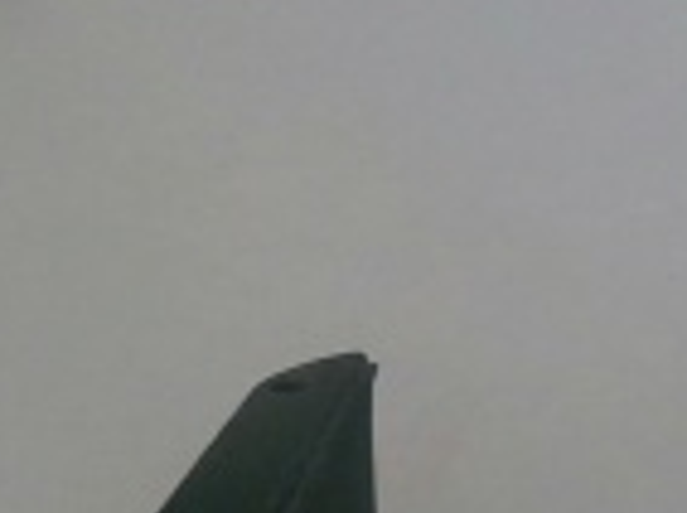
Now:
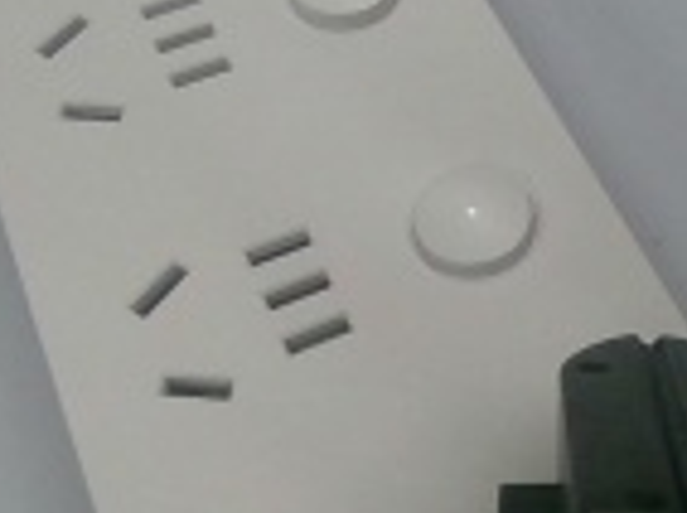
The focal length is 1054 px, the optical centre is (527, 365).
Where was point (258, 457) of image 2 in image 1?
out of view
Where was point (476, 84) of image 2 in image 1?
out of view
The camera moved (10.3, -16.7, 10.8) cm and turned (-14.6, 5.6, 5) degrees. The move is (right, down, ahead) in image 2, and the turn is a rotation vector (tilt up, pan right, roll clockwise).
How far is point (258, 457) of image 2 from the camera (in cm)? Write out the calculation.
Same point in image 1: out of view, so can't triangulate
Estimated depth ≈ 10.8 cm
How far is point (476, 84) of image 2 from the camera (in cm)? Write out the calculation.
Same point in image 1: out of view, so can't triangulate
Estimated depth ≈ 13.2 cm
